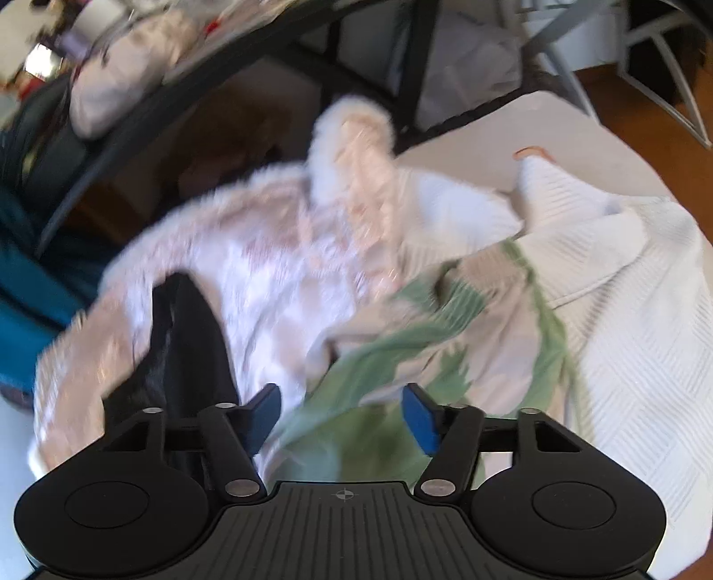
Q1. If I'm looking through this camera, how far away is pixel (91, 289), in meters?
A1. 0.439 metres.

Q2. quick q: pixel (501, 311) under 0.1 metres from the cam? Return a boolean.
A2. False

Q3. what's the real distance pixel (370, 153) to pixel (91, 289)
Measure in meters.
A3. 0.480 metres.

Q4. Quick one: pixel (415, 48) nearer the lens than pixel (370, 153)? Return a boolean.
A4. False

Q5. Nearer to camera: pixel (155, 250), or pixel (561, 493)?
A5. Pixel (561, 493).

